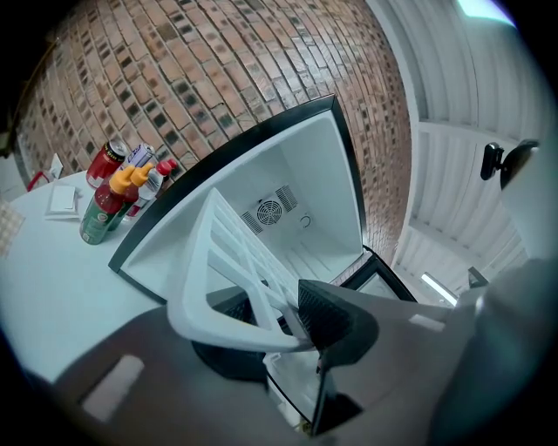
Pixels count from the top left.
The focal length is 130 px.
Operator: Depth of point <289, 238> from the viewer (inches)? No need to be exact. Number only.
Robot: 19
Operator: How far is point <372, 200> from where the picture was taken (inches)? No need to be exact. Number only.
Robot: 34
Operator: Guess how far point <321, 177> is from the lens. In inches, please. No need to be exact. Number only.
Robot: 11
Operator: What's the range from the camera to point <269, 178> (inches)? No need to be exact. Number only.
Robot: 15
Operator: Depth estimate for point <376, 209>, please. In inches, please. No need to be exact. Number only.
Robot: 37
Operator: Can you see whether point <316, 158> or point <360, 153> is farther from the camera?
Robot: point <360, 153>
